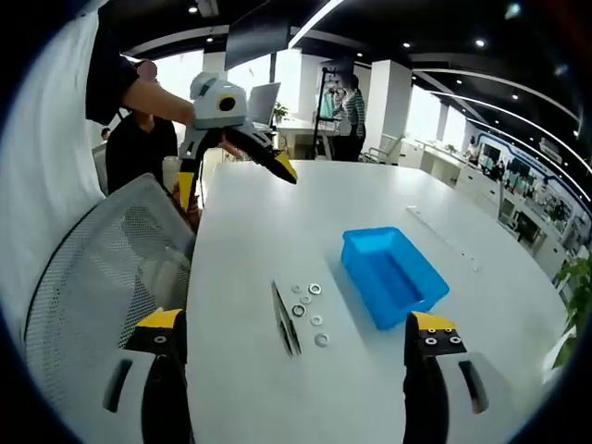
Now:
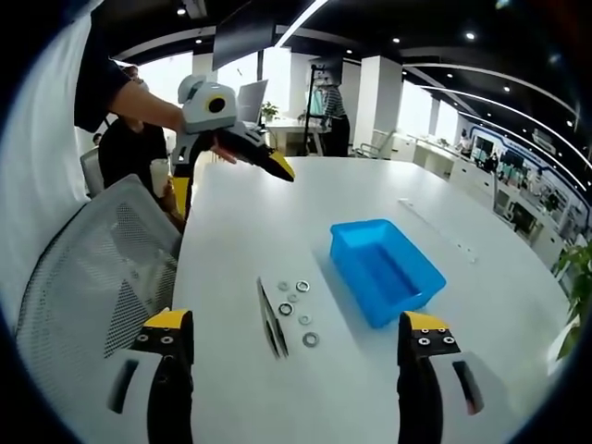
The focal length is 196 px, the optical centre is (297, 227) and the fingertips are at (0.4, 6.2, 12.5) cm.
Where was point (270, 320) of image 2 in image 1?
[284, 321]
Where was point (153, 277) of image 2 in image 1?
[166, 278]
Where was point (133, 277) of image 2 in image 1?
[147, 276]
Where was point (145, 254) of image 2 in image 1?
[159, 253]
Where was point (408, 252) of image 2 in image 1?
[414, 260]
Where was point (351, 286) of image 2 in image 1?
[361, 290]
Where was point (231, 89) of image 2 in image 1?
[242, 89]
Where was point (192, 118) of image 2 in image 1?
[203, 115]
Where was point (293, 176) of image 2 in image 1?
[296, 178]
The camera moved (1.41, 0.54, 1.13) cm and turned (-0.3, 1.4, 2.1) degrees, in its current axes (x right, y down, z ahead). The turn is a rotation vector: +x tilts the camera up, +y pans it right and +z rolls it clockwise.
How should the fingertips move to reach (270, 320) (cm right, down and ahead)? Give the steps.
In image 1: (284, 321)
Lens distortion: too large to triangulate
Depth by eye ≈ 21.9 cm
Right of the camera ≈ -3.3 cm
Down from the camera ≈ 11.4 cm
Offset = (right, down, depth) - fingertips = (-3.3, 11.4, 21.9) - (0.4, 6.2, 12.5) = (-3.7, 5.2, 9.4) cm
Between the fingers? no
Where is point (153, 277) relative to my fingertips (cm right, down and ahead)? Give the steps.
In image 1: (166, 278)
Lens distortion: too large to triangulate
Depth by eye ≈ 23.2 cm
Right of the camera ≈ -22.1 cm
Down from the camera ≈ 7.7 cm
Offset = (right, down, depth) - fingertips = (-22.1, 7.7, 23.2) - (0.4, 6.2, 12.5) = (-22.5, 1.5, 10.7) cm
Between the fingers? no
